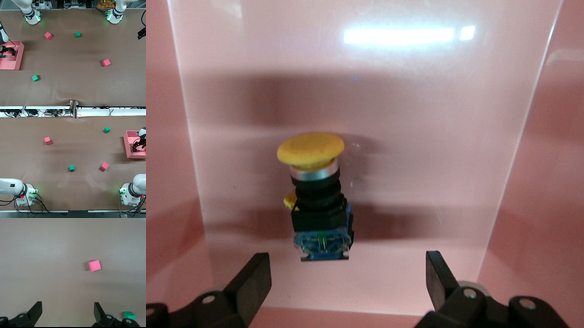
How far do the fingertips need to slide left or right to match up with the button at pixel (315, 199)? Use mm.
I need to move sideways to line up with the button at pixel (315, 199), and the move is 20 mm to the left.
What's the image-vertical offset of the button at pixel (315, 199) from the gripper's line in the wrist camera? Use mm.
In the gripper frame, the vertical correction needed to align with the button at pixel (315, 199) is 40 mm up.
